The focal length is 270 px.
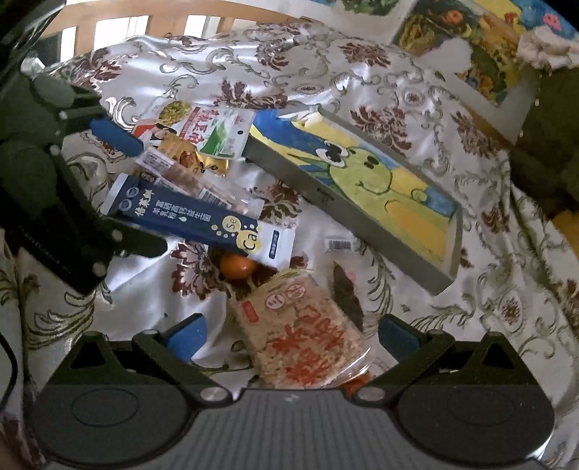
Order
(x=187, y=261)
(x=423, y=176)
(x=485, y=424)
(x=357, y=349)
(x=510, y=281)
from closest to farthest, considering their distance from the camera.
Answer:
(x=485, y=424)
(x=357, y=349)
(x=187, y=261)
(x=510, y=281)
(x=423, y=176)

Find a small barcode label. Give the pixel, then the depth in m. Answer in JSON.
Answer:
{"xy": [337, 245], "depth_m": 0.298}

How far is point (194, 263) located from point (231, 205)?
0.209 feet

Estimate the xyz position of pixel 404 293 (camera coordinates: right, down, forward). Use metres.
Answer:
(0.124, 0.047, 0.279)

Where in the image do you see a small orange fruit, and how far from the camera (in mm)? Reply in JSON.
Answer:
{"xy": [237, 265], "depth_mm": 228}

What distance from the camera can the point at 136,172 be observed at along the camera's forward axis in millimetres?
217

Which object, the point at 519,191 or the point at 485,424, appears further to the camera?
the point at 519,191

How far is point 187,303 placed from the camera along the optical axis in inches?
7.72

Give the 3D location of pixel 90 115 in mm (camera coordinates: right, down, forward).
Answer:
(-143, -96, 130)

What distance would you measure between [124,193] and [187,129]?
14.4cm

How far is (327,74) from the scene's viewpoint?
21.47 inches

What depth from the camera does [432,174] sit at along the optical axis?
52.3 cm

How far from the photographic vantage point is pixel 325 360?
16.6 centimetres

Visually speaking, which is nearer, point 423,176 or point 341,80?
point 423,176

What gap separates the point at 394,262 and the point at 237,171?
214mm

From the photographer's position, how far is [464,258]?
360mm

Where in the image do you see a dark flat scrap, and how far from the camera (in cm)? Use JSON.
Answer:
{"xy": [347, 292], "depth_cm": 26.4}

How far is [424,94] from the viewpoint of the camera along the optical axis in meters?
0.578

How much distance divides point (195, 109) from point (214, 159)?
9.7 cm

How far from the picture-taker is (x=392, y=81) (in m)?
0.572
